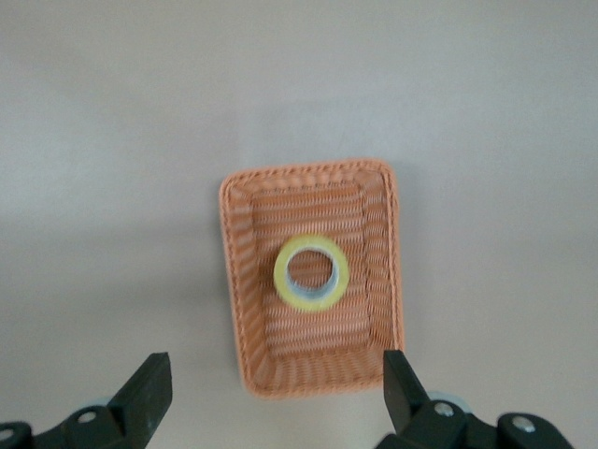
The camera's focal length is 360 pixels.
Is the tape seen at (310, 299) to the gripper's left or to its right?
right
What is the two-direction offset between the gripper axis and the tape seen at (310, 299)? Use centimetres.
right 2.8 cm / down 9.6 cm
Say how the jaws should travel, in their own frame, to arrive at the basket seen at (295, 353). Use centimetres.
right 0.5 cm / down 19.5 cm / forward 40.3 cm
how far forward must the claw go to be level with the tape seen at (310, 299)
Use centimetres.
37.4 cm
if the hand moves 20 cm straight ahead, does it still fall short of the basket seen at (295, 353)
yep
